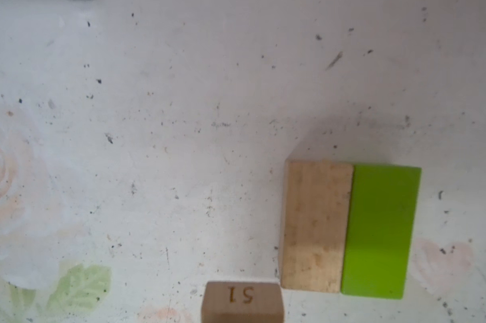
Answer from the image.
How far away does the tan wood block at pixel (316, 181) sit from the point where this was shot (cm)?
Around 12.4 cm
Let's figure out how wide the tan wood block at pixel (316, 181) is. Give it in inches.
Around 1.2 in
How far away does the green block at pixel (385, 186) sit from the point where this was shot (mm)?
Around 122 mm
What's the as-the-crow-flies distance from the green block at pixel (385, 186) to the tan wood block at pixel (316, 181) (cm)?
Around 3.1 cm
